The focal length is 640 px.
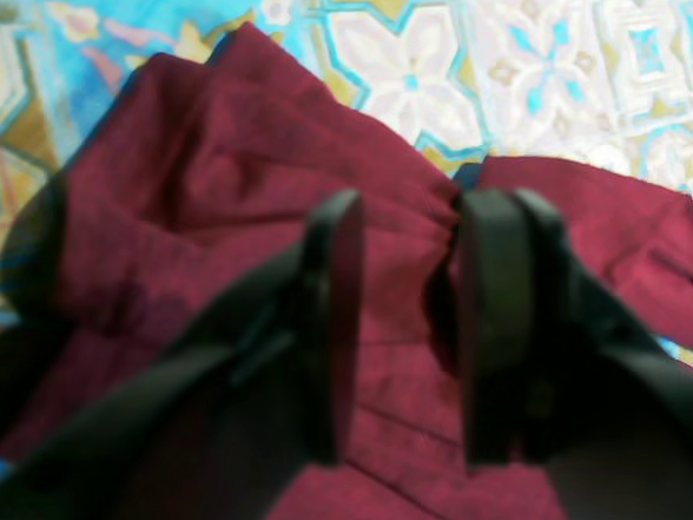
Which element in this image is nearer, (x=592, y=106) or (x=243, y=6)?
(x=243, y=6)

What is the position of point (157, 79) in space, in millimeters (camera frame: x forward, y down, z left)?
(215, -57, 59)

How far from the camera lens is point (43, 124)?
20.8 cm

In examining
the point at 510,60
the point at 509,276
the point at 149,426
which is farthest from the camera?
the point at 510,60

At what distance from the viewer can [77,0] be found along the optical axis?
219mm

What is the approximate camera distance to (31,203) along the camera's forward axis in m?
0.203

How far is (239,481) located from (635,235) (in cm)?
29.4

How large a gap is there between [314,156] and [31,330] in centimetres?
10.2

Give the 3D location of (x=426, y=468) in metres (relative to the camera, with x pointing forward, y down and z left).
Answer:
(0.233, 0.077, -0.030)

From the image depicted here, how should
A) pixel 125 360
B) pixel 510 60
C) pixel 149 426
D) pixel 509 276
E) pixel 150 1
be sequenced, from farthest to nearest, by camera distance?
1. pixel 510 60
2. pixel 150 1
3. pixel 125 360
4. pixel 509 276
5. pixel 149 426

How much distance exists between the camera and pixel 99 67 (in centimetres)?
21.8

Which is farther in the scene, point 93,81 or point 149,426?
point 93,81

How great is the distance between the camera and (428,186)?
0.829 feet

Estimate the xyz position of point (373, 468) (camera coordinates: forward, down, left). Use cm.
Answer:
(22.7, 7.4, -1.0)

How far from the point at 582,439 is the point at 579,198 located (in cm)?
24.2

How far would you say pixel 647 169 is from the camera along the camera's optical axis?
346 mm

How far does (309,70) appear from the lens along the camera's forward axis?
23.9 centimetres

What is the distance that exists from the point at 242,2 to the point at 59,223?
10.4 cm

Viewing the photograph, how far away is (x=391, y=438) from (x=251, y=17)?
0.163 meters

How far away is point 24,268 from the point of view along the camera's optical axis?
20.0 cm

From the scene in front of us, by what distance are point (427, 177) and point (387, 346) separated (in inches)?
2.74

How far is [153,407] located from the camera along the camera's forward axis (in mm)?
72

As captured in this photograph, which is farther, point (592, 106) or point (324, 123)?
point (592, 106)
